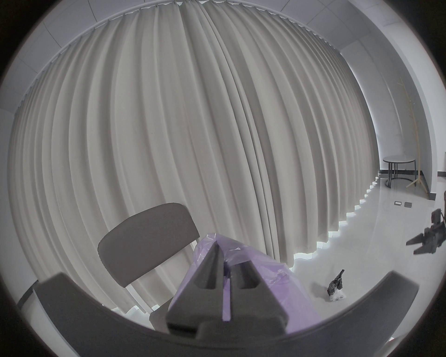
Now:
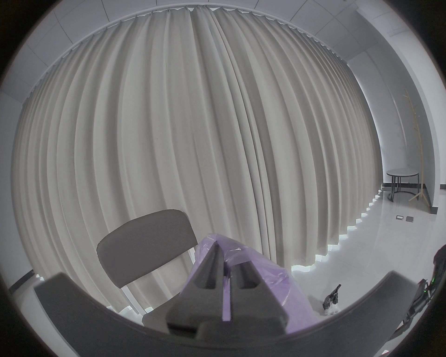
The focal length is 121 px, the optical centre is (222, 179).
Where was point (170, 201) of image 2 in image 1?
[169, 195]
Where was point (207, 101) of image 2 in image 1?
[202, 94]
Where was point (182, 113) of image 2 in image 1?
[177, 106]
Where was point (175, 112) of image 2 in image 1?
[170, 106]
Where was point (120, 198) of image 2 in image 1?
[119, 196]
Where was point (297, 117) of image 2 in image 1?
[292, 107]
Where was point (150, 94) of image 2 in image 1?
[144, 90]
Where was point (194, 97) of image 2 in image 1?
[189, 91]
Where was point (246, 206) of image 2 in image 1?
[245, 196]
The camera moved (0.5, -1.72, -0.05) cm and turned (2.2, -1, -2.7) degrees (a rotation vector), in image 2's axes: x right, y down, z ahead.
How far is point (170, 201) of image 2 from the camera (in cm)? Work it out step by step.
Same point in image 1: (169, 195)
Lens distortion: small
Corrected for the turn = (169, 195) rotated by (-2.2, 1, 2.7) degrees = (170, 197)
Shift in y = 197 - 201 = -4 px, too small to triangulate
Depth by eye: about 55.3 cm
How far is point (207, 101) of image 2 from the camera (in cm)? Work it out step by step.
Same point in image 1: (202, 94)
Lens distortion: too large to triangulate
Depth by eye: about 55.2 cm
